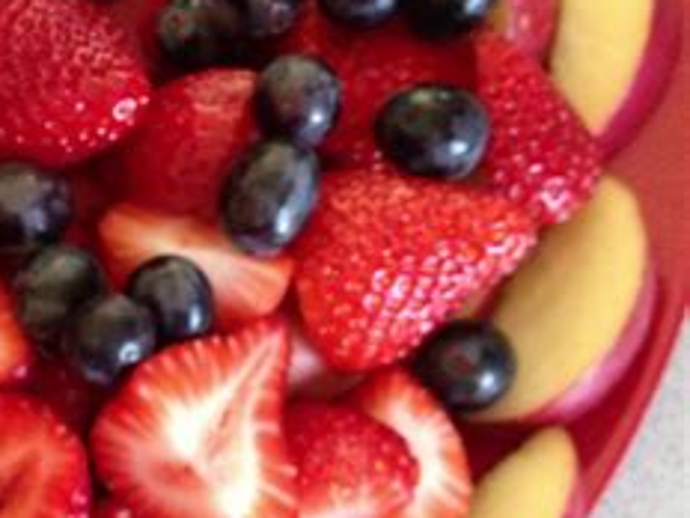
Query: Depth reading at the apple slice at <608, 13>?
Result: 61.2 cm
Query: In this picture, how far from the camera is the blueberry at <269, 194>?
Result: 57.4 cm
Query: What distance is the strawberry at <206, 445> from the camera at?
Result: 56.8 cm
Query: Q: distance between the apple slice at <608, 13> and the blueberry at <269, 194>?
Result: 9.2 cm
